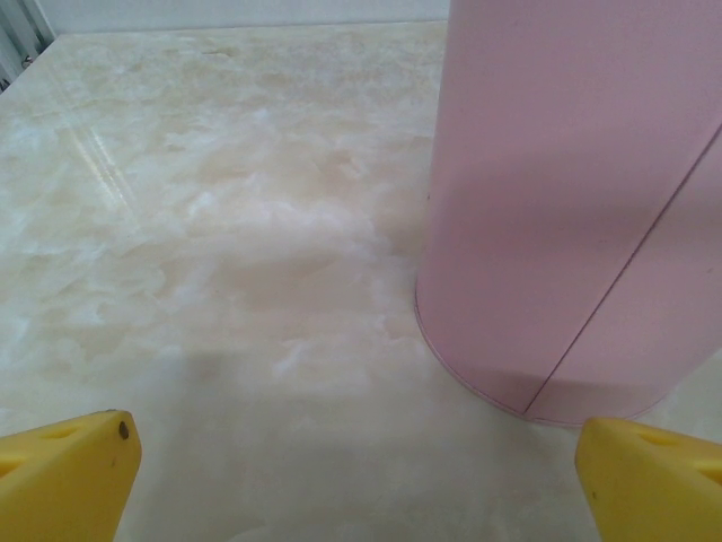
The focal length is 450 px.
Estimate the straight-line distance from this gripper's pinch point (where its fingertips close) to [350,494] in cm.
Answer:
5.8

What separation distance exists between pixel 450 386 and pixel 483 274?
5.7 centimetres

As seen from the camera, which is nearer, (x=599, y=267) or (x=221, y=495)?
(x=599, y=267)

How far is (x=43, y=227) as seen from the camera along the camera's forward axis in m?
0.22

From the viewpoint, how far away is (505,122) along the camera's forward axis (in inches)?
3.46

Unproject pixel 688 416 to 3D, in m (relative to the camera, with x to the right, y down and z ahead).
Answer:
(0.115, 0.049, 0.151)

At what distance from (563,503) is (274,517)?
8.9 centimetres

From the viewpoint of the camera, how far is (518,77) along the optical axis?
8.0 cm

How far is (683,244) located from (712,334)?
4.5cm

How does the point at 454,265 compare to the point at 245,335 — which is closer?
the point at 454,265

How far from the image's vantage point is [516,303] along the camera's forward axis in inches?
4.58

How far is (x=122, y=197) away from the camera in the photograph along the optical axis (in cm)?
23.5

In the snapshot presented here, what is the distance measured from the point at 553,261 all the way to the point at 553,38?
0.05 m

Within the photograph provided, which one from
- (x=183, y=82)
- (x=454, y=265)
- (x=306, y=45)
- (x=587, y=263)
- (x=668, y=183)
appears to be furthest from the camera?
(x=306, y=45)

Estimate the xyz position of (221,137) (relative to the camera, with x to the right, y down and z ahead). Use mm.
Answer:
(-79, -83, 267)

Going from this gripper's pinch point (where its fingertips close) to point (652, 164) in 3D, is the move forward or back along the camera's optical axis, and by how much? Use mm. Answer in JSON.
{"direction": "back", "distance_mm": 21}

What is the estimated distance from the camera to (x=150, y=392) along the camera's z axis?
16.4 centimetres

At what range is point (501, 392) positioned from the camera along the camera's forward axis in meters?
0.15

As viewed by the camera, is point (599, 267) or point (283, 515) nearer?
point (599, 267)

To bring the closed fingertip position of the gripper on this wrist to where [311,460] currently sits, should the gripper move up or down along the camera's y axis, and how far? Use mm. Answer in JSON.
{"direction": "down", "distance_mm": 27}

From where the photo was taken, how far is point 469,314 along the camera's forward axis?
13.6cm

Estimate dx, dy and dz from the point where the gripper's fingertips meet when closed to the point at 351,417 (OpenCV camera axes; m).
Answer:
(-0.002, 0.016, 0.062)

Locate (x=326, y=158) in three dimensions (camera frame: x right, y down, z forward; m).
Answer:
(-0.015, -0.065, 0.250)

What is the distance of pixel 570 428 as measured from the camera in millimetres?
150

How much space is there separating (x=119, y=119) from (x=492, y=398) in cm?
28.0

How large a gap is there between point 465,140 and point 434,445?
0.10 meters

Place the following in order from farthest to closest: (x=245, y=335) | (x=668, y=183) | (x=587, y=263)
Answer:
1. (x=245, y=335)
2. (x=587, y=263)
3. (x=668, y=183)
